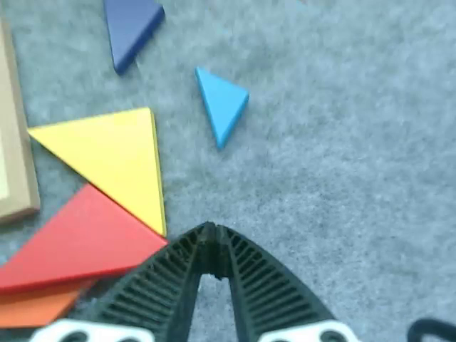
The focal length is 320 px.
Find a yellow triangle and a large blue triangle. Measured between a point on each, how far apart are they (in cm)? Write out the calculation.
Yellow triangle: at (111, 149), depth ≈ 16.9 cm
Large blue triangle: at (225, 99), depth ≈ 17.2 cm
Gap across the image ≈ 6.6 cm
Depth gap = 17.2 − 16.9 = 0.3 cm
Distance = √(gap across the image² + depth gap²) = √(6.6² + 0.3²) = 6.6 cm
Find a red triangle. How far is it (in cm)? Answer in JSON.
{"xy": [92, 239], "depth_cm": 15.3}
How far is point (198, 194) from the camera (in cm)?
16.9
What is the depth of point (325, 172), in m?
0.170
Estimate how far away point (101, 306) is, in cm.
8.1
